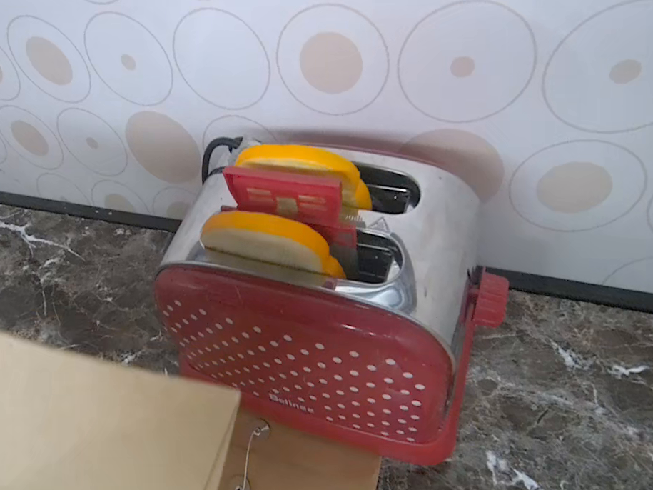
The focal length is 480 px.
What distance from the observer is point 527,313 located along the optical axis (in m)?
0.536

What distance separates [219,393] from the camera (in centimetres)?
14.2

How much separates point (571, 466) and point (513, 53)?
32.3 cm

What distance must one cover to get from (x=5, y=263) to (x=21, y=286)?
0.202 feet

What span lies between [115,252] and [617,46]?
55.9 centimetres

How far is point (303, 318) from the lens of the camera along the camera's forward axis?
330mm

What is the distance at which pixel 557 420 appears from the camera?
1.535 ft

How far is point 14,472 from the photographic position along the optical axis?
0.131 metres

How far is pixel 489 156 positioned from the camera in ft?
1.644

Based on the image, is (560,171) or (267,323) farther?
(560,171)

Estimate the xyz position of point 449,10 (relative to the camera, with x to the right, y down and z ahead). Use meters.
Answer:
(0.087, -0.165, 0.413)

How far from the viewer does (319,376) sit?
370 millimetres

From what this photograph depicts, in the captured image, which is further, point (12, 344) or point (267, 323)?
point (267, 323)

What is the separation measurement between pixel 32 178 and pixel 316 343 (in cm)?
61.4

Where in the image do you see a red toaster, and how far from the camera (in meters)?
(313, 329), 0.331 meters

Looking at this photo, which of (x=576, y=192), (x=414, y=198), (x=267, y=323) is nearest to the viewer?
(x=267, y=323)

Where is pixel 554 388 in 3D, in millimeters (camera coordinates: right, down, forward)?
(205, 128, 487)

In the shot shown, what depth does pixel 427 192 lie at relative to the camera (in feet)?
1.257
